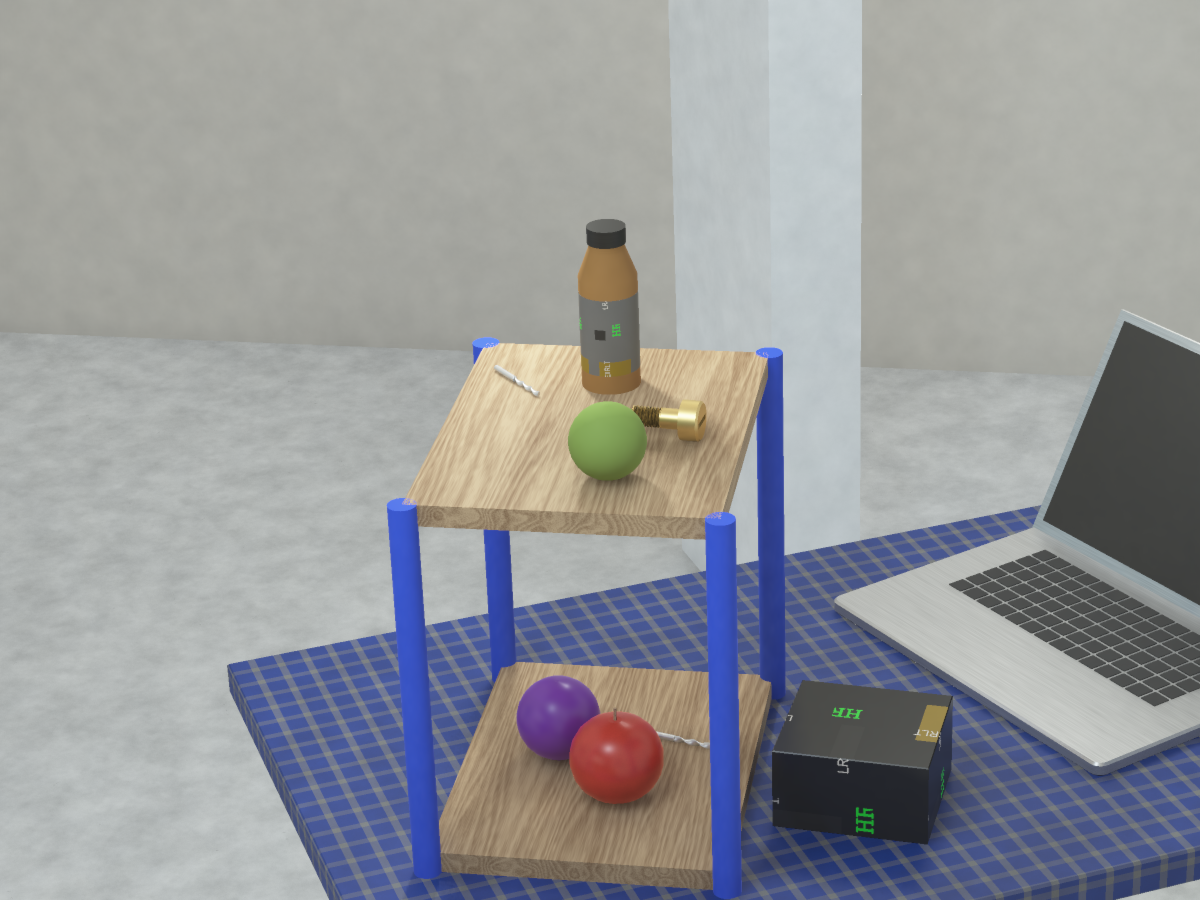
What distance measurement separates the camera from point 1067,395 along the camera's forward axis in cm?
482.8

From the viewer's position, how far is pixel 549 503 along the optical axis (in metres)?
2.044

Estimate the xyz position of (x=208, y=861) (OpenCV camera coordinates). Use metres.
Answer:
(-0.493, 0.519, 3.633)

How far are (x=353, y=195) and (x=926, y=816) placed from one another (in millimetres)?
2989

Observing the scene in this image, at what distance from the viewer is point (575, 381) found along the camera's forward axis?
2.236 m

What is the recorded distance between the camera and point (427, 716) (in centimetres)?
211.7

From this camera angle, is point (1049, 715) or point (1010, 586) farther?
point (1010, 586)

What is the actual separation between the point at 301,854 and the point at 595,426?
1.723 metres

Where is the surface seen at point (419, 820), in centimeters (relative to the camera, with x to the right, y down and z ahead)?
(-13.5, 27.6, 215.1)

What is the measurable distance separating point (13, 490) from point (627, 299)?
2641mm

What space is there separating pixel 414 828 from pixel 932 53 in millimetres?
2799

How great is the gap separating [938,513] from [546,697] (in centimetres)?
226.4

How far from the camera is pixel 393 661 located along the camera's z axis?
97.53 inches

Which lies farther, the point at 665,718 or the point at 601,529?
the point at 665,718

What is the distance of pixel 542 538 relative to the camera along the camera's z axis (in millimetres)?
4416

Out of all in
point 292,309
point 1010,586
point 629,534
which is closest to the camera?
point 629,534

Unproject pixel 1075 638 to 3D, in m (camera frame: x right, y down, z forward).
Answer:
(0.403, 0.160, 2.446)

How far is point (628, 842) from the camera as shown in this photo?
217.7 cm

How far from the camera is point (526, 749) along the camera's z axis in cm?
230.5

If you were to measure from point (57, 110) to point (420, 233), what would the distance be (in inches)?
26.45

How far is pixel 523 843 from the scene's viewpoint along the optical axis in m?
2.181

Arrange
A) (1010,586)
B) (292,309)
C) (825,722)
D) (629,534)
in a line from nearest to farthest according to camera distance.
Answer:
(629,534) < (825,722) < (1010,586) < (292,309)
